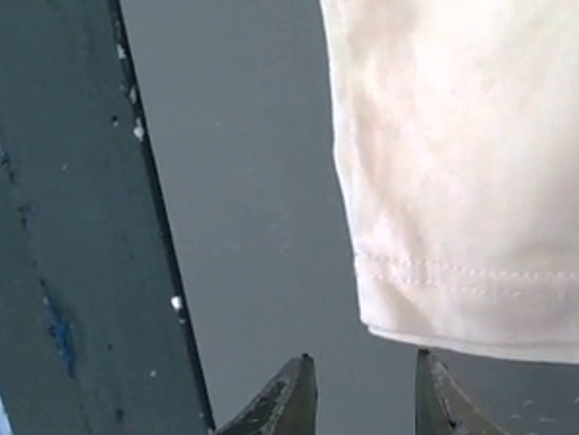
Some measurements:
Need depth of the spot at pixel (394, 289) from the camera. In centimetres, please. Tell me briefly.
Estimated at 17.3 cm.
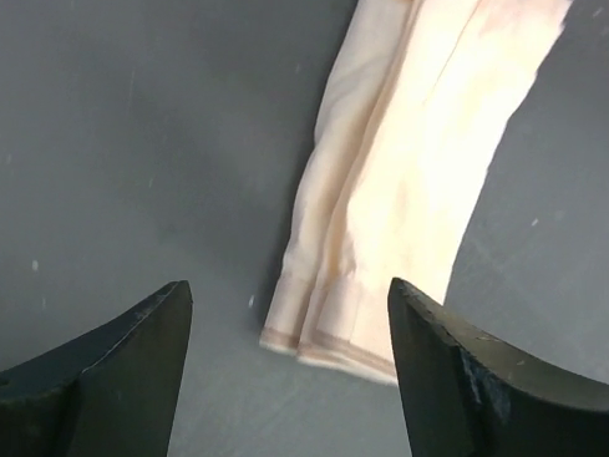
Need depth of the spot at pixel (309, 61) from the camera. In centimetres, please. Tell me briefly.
Estimated at 25.5 cm.
